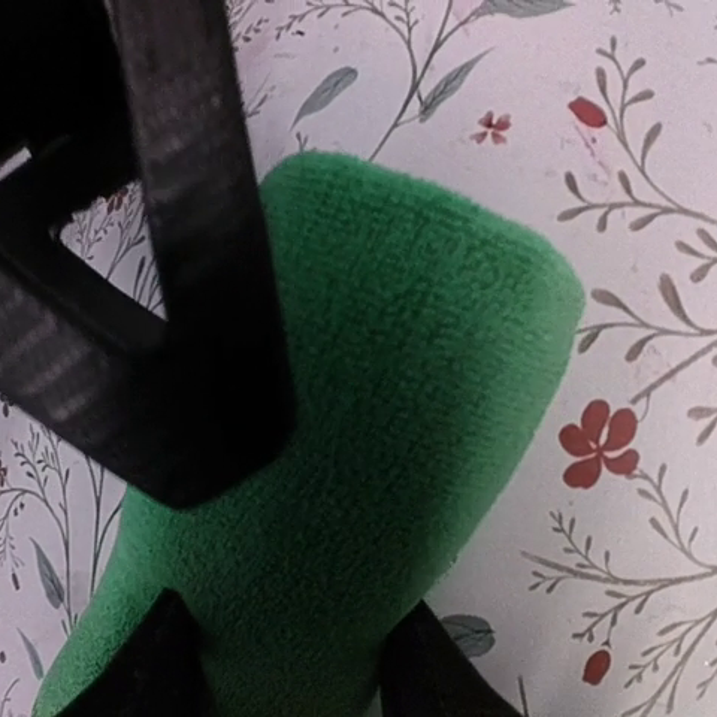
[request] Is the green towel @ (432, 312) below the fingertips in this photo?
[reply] Nope
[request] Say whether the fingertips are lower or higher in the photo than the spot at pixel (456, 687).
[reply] Higher
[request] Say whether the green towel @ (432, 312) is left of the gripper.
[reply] Nope
